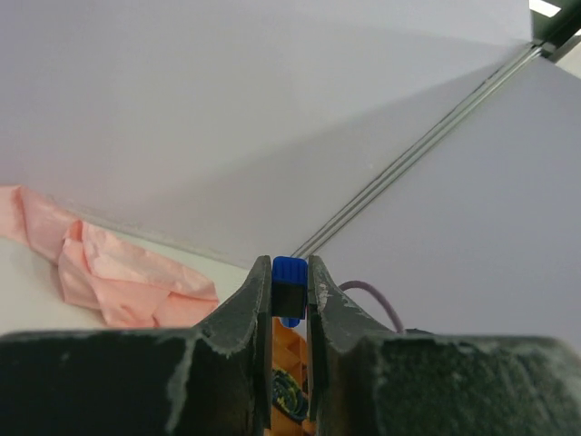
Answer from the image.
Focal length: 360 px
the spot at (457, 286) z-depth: 818 millimeters
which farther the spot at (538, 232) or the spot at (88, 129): The spot at (538, 232)
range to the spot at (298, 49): 593 millimeters
